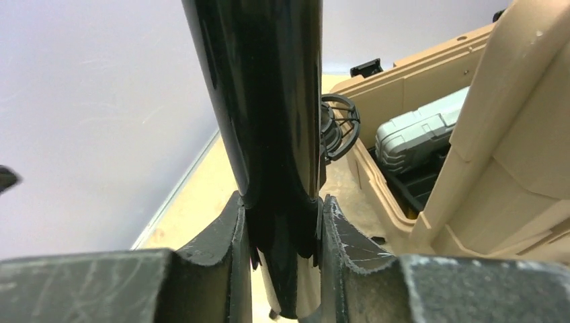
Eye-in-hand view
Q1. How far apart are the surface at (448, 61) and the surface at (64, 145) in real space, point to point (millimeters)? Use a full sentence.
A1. The direct distance between the surface at (448, 61) and the surface at (64, 145) works out to 606 millimeters.

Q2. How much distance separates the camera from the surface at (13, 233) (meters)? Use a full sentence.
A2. From where the picture was taken, the surface at (13, 233) is about 0.433 meters away.

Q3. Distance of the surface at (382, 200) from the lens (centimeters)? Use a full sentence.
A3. The surface at (382, 200) is at a depth of 30.0 centimeters.

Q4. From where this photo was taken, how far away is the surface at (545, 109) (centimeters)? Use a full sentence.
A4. Relative to the camera, the surface at (545, 109) sits at a depth of 8.7 centimeters.

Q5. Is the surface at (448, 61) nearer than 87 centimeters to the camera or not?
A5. yes

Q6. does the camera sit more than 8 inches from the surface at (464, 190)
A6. no

